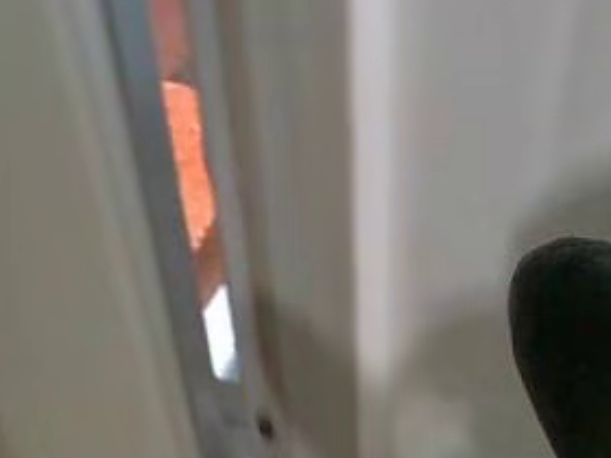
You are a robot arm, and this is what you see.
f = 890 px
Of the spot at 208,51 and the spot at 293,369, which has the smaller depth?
the spot at 208,51
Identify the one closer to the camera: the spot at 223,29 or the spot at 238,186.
the spot at 223,29
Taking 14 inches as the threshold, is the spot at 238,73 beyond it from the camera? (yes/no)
no
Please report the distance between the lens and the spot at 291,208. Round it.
8 inches
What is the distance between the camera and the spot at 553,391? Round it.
4 inches
